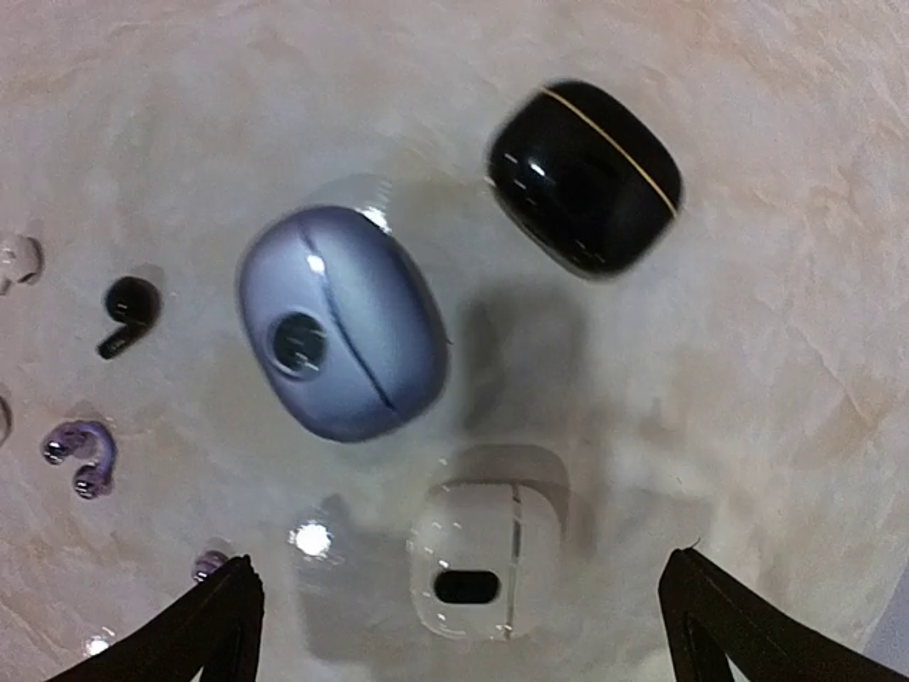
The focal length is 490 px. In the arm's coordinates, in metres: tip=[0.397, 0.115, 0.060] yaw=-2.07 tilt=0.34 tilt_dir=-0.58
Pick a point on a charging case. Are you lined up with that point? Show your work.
Charging case: at (487, 539)
Spot straight below the gripper: (457, 517)
Offset right in the picture ≈ 0.009 m
Offset up in the picture ≈ -0.006 m
Picture right, in the arm's axes = (cos(yaw), sin(yaw)) = (cos(-2.07), sin(-2.07)) = (-0.479, -0.878)
Picture up, in the arm's axes = (-sin(yaw), cos(yaw)) = (0.878, -0.479)
Move = offset right × picture right + offset up × picture up = 0.009 × (-0.479, -0.878) + (-0.006) × (0.878, -0.479) = (-0.010, -0.005) m
Goal = tip + move = (0.397, 0.115) + (-0.010, -0.005) = (0.387, 0.110) m
Distance to move = √((-0.010)² + (-0.005)²) = 0.011 m
Lined up (within 0.02 m)? 0.011 < 0.02, so yes
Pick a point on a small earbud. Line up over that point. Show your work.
Small earbud: at (134, 299)
Spot straight below the gripper: (457, 517)
Offset right in the picture ≈ -0.098 m
Offset up in the picture ≈ 0.064 m
Picture right, in the arm's axes = (cos(yaw), sin(yaw)) = (cos(-2.07), sin(-2.07)) = (-0.479, -0.878)
Picture up, in the arm's axes = (-sin(yaw), cos(yaw)) = (0.878, -0.479)
Move = offset right × picture right + offset up × picture up = -0.098 × (-0.479, -0.878) + 0.064 × (0.878, -0.479) = (0.103, 0.055) m
Goal = tip + move = (0.397, 0.115) + (0.103, 0.055) = (0.500, 0.170) m
Distance to move = √(0.103² + 0.055²) = 0.117 m
Lined up already (within 0.02 m)? 0.117 ≥ 0.02, so no
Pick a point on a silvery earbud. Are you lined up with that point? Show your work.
Silvery earbud: at (77, 439)
Spot straight below the gripper: (457, 517)
Offset right in the picture ≈ -0.134 m
Offset up in the picture ≈ 0.016 m
Picture right, in the arm's axes = (cos(yaw), sin(yaw)) = (cos(-2.07), sin(-2.07)) = (-0.479, -0.878)
Picture up, in the arm's axes = (-sin(yaw), cos(yaw)) = (0.878, -0.479)
Move = offset right × picture right + offset up × picture up = -0.134 × (-0.479, -0.878) + 0.016 × (0.878, -0.479) = (0.078, 0.110) m
Goal = tip + move = (0.397, 0.115) + (0.078, 0.110) = (0.475, 0.225) m
Distance to move = √(0.078² + 0.110²) = 0.135 m
Lined up (within 0.02 m)? 0.135 ≥ 0.02, so no
